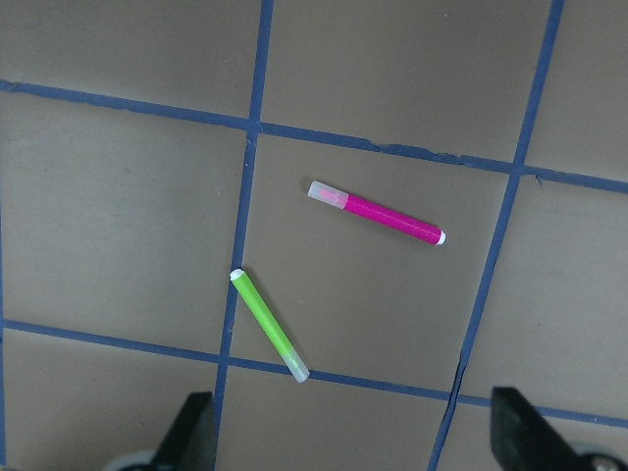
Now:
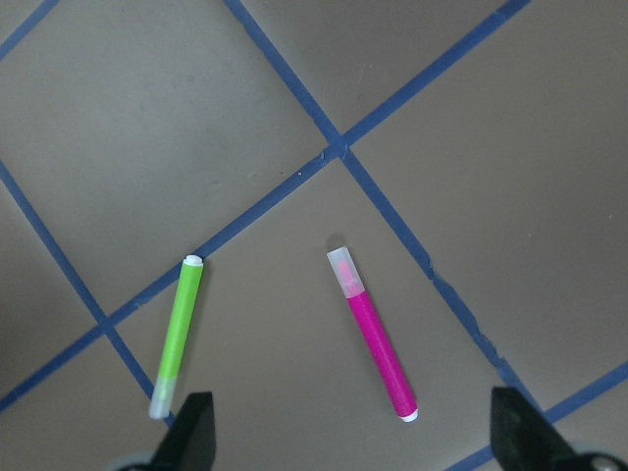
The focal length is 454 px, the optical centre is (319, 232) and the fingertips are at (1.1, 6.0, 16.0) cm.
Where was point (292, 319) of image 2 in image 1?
[325, 251]
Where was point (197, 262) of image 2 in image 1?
[239, 272]
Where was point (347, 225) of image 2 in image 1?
[303, 166]
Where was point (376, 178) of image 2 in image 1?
[293, 124]
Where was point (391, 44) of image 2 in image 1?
[225, 37]
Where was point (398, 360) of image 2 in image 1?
[406, 215]
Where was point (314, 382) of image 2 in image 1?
[371, 273]
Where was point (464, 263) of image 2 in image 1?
[390, 123]
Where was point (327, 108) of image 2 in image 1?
[224, 110]
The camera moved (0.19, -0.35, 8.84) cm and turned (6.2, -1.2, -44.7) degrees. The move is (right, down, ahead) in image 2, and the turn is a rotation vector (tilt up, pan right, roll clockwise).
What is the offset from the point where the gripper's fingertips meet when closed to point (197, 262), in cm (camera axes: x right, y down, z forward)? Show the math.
Same point in image 1: (239, 272)
Lens distortion: small
Corrected for the turn = (239, 272) rotated by (-6.2, 1.2, 44.7) degrees = (224, 252)
Disparity in x = 224 − 197 = 27 px
Pixels from centre = 224 − 319 = -95 px
Depth = (focal length × move right − pixels from centre × move ahead) / disparity = (454 × 0.19 − (-95) × 8.84) / 27 = (86.26 − (-839.8)) / 27 = 926.06 / 27 = 34.3 cm
Right of the camera = (x − centre x) × depth / focal length = (197 − 319) × 34.3 / 454 = -9.2 cm
Down from the camera = (y − centre y) × depth / focal length = (262 − 232) × 34.3 / 454 = 2.3 cm
From the fingertips = (right, down, depth) − fingertips = (-9.2, 2.3, 34.3) − (1.1, 6.0, 16.0) = (-10.3, -3.7, 18.3) cm
Between the fingers? no
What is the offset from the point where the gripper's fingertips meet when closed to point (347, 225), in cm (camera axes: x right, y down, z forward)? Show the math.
Same point in image 1: (303, 166)
Lens distortion: small
Corrected for the turn = (303, 166) rotated by (-6.2, 1.2, 44.7) degrees = (344, 222)
Disparity in x = 344 − 347 = -3 px, too small to triangulate
Depth by eye ≈ 33.0 cm
Right of the camera = (x − centre x) × depth / focal length = (347 − 319) × 33.0 / 454 = 2.0 cm
Down from the camera = (y − centre y) × depth / focal length = (225 − 232) × 33.0 / 454 = -0.5 cm
From the fingertips = (right, down, depth) − fingertips = (2.0, -0.5, 33.0) − (1.1, 6.0, 16.0) = (0.9, -6.5, 17.0) cm
Between the fingers? no
